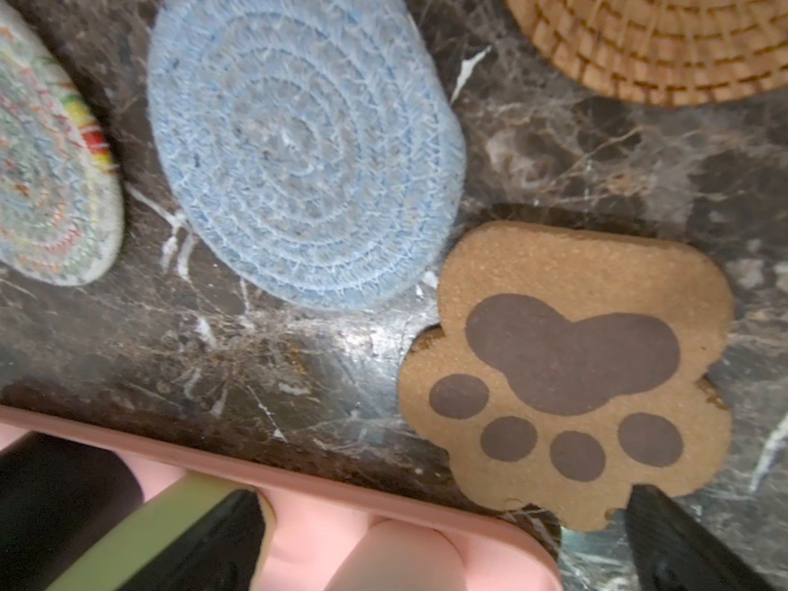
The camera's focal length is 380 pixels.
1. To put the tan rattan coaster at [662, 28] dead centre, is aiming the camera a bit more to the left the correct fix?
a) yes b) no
b
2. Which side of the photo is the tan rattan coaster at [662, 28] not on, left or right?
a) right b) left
b
